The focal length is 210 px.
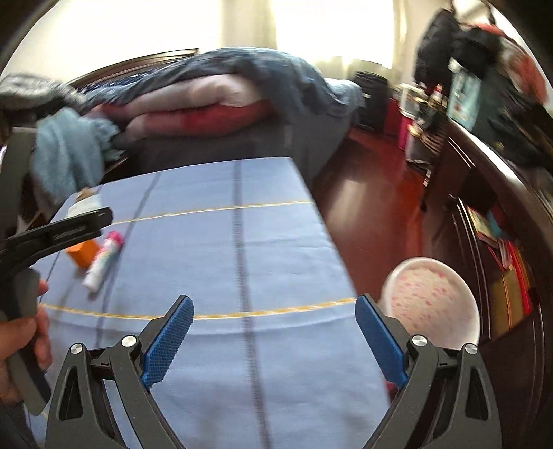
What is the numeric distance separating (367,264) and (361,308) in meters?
0.85

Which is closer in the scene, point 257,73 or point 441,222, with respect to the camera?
point 257,73

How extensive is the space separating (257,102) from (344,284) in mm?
430

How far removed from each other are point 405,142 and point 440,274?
6.902ft

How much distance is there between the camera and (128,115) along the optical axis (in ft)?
1.90

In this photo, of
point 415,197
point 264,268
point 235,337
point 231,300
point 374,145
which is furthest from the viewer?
point 374,145

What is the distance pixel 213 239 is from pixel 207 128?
35.3 centimetres

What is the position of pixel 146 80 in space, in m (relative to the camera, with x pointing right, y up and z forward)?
(-0.435, 0.538, 0.477)

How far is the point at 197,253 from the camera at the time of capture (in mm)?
233

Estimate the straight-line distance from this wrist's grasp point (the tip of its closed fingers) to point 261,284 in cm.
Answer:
7.8

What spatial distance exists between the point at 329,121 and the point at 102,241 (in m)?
1.06

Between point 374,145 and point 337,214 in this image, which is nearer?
point 337,214

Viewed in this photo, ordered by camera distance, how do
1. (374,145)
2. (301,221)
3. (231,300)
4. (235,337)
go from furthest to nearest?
1. (374,145)
2. (301,221)
3. (231,300)
4. (235,337)

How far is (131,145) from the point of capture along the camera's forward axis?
25.04 inches

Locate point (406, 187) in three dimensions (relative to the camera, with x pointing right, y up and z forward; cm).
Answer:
(100.2, 37.7, 133.2)

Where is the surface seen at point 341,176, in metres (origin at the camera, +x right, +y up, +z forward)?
(0.474, 0.421, 1.371)

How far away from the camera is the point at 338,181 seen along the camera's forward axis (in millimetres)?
1312

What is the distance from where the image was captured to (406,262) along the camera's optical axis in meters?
0.32

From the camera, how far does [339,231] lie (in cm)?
100.2

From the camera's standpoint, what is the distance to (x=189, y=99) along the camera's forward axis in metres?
0.43

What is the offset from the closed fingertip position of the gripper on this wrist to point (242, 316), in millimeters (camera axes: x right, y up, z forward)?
(-29, -35, 52)

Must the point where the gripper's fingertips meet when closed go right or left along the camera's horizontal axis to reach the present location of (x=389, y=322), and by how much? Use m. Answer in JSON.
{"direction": "right", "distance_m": 0.050}

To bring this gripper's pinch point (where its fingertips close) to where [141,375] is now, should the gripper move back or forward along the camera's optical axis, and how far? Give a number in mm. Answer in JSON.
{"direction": "back", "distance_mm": 79}

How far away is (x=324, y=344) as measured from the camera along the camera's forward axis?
0.532ft

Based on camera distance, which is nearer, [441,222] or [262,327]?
[262,327]

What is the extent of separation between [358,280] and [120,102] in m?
1.25

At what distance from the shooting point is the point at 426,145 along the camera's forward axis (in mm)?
1233
